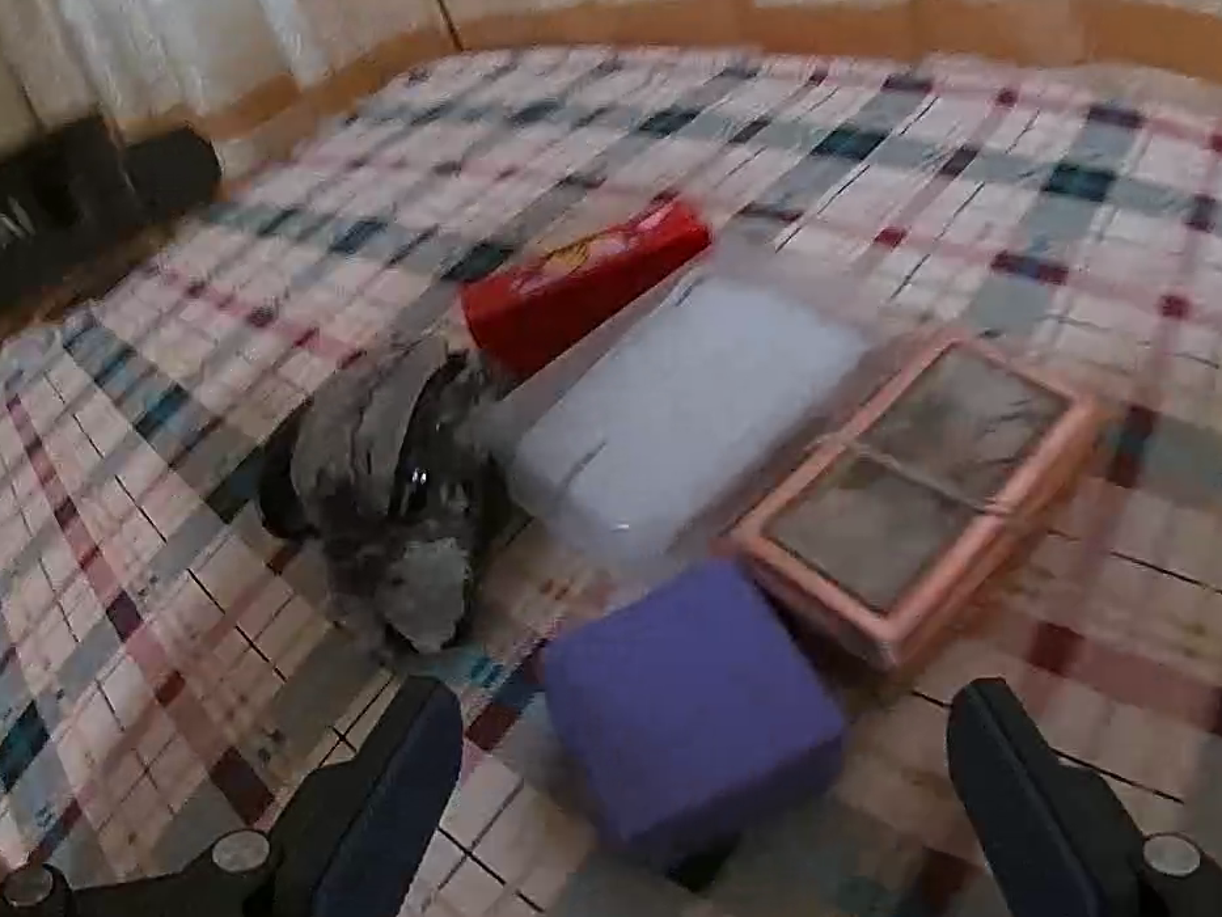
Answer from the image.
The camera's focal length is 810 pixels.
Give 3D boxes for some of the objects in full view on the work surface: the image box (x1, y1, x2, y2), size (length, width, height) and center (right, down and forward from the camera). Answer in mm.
purple cube: [542, 561, 846, 866], [39, 38, 22], [13, 43, 124] mm

